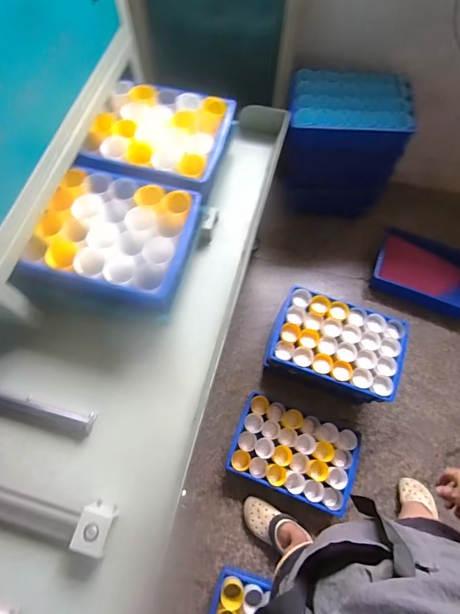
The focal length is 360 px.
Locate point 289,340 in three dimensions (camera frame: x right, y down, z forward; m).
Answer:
(0.189, 0.107, 1.138)

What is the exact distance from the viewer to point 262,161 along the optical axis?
1087 millimetres

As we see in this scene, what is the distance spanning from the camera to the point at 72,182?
84.2 cm

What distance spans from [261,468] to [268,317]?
571 mm

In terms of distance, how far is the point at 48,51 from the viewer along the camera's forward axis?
70.0 centimetres

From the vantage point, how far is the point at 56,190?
80.9 centimetres

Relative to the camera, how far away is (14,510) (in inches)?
27.88

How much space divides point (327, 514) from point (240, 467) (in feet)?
0.994

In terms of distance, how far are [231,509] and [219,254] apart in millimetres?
844

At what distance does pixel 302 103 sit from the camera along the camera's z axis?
4.085 ft

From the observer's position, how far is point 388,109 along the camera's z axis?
3.909 feet

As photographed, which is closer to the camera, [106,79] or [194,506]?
[106,79]

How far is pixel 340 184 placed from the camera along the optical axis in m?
1.465

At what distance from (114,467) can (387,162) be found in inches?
53.94

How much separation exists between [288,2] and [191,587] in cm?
187.6

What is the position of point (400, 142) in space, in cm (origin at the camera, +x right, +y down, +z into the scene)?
(61.3, -59.1, 128.2)

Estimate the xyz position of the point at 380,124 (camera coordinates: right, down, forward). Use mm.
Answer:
(504, -610, 1191)

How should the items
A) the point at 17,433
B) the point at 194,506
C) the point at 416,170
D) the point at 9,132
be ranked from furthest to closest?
1. the point at 416,170
2. the point at 194,506
3. the point at 17,433
4. the point at 9,132

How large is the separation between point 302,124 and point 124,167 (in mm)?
688

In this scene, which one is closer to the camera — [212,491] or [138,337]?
[138,337]

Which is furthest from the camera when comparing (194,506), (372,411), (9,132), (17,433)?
(372,411)

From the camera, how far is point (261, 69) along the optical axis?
54.06 inches

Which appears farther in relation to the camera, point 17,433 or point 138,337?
point 138,337
